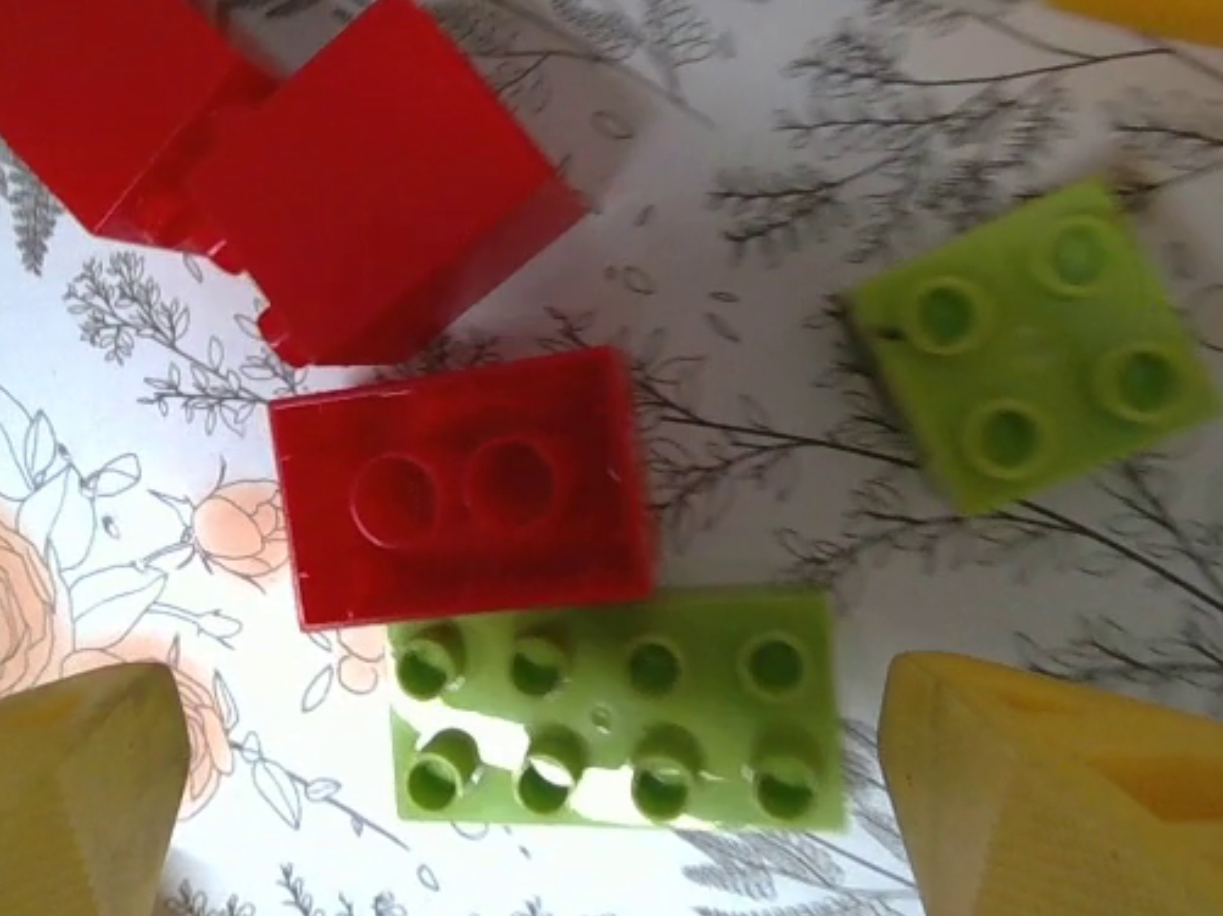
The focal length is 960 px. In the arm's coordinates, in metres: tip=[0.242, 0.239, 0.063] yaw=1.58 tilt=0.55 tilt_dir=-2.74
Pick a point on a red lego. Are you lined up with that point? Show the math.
Red lego: pixel (478, 488)
Where the gripper would land: (593, 617)
Offset right in the picture ~ -0.013 m
Offset up in the picture ~ 0.018 m
Picture right, in the arm's axes = (cos(yaw), sin(yaw)) = (cos(1.58), sin(1.58)) = (-0.009, 1.000)
Picture up, in the arm's axes = (-sin(yaw), cos(yaw)) = (-1.000, -0.009)
Move = offset right * picture right + offset up * picture up = -0.013 * (-0.009, 1.000) + 0.018 * (-1.000, -0.009) = (-0.018, -0.013) m
New position = tip + move = (0.242, 0.239) + (-0.018, -0.013) = (0.224, 0.226) m
Length of the move = sqrt((-0.018)**2 + (-0.013)**2) = 0.022 m
Lined up (within 0.02 m)? 0.022 >= 0.02, so no
